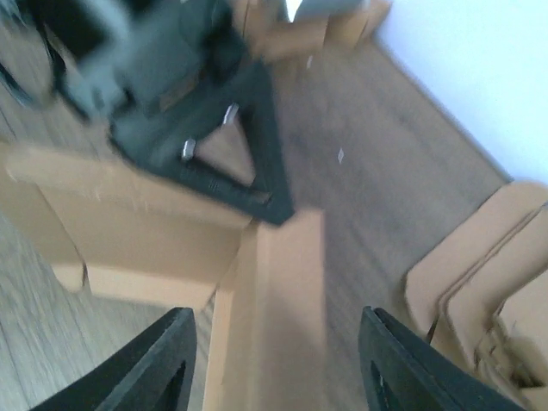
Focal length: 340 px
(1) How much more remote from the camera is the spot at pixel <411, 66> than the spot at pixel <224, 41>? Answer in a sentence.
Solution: From the camera, the spot at pixel <411, 66> is more distant than the spot at pixel <224, 41> by 0.491 m.
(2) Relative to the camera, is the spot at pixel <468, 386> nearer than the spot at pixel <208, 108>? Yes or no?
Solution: yes
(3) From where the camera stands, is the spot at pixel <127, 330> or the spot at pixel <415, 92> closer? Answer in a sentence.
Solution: From the camera's viewpoint, the closer of the spot at pixel <127, 330> and the spot at pixel <415, 92> is the spot at pixel <127, 330>.
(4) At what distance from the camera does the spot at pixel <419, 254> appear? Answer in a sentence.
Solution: From the viewpoint of this photo, the spot at pixel <419, 254> is 0.435 m away.
